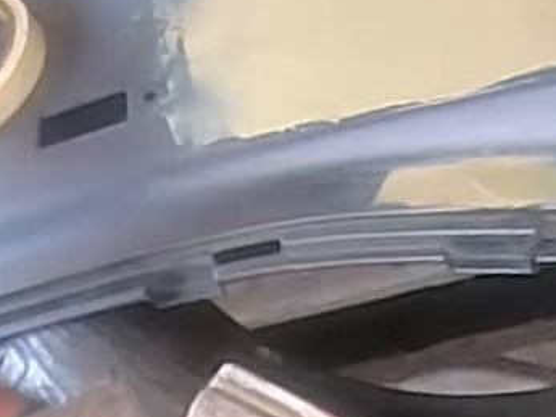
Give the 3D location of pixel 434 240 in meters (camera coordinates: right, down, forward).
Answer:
(0.068, 0.014, 0.487)

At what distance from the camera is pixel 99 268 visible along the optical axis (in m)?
0.52

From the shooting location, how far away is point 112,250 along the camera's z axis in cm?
51.2

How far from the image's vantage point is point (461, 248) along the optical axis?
0.49m

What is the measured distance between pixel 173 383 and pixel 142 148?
112 mm

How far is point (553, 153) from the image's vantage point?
48.3cm

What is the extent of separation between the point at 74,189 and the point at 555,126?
0.23 meters

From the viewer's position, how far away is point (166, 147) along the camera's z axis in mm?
518

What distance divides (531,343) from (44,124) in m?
0.35

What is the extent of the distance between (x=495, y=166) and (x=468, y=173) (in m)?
0.01

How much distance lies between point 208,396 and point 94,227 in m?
0.10

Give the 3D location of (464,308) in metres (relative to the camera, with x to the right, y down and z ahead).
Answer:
(0.116, 0.062, 0.702)

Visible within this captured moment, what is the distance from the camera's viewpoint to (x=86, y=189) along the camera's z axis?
0.53m

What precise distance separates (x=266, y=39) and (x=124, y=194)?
0.10 metres

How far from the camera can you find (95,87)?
550mm

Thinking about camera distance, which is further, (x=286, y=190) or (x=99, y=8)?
(x=99, y=8)

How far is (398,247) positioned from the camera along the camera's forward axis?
1.610ft

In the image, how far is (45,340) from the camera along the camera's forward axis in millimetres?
532

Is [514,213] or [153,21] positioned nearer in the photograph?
[514,213]

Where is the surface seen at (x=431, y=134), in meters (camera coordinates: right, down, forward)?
(0.067, -0.033, 0.488)
